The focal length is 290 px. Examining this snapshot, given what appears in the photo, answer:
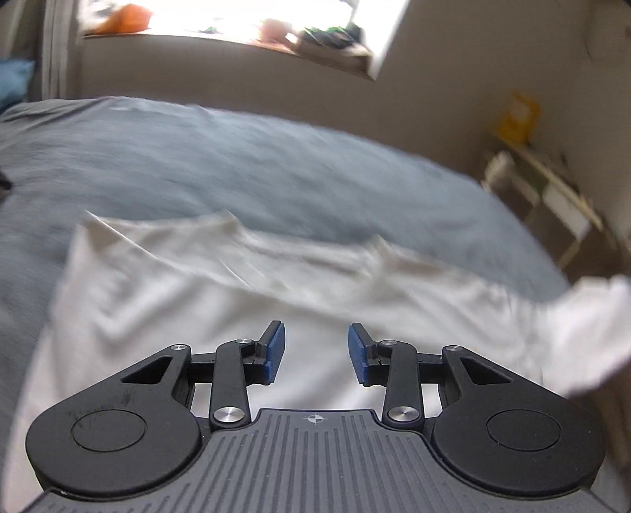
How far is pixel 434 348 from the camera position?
24.7 cm

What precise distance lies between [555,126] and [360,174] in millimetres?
1596

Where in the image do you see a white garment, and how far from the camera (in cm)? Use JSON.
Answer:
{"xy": [221, 284], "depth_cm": 22.8}

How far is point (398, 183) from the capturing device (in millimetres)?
517

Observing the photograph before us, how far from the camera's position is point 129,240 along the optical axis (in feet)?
0.727

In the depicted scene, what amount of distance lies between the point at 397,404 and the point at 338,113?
52.01 inches

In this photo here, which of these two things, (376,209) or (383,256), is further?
(376,209)

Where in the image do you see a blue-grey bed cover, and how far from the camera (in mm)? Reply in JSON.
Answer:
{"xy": [236, 166], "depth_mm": 383}

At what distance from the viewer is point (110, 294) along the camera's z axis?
0.181 meters

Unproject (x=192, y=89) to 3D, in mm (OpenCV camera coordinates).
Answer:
(-524, -722, 1017)

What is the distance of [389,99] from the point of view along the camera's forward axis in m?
1.162

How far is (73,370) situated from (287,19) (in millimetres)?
1727

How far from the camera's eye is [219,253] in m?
0.252

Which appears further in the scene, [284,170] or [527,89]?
[527,89]

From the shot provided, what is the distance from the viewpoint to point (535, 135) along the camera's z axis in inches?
46.49

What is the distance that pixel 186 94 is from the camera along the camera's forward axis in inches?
40.18

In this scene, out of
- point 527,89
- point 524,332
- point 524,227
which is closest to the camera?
point 524,332

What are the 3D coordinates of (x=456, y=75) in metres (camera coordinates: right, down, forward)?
(0.651, -0.862, 1.071)

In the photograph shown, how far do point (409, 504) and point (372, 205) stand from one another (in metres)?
0.401
